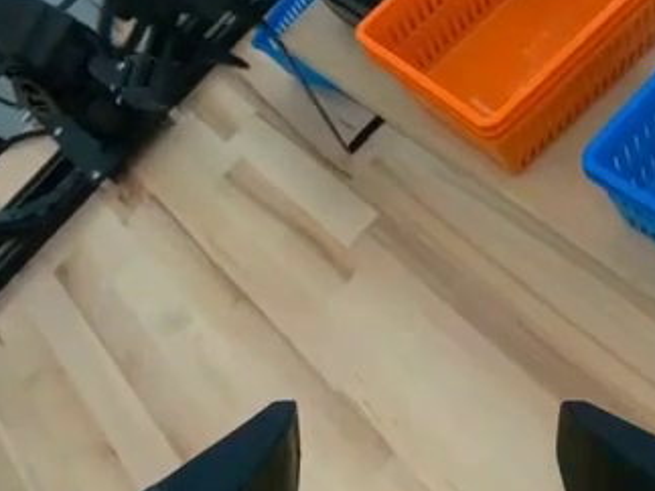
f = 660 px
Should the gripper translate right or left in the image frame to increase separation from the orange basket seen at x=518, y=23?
Left.
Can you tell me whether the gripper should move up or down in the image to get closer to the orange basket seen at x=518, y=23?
Up.
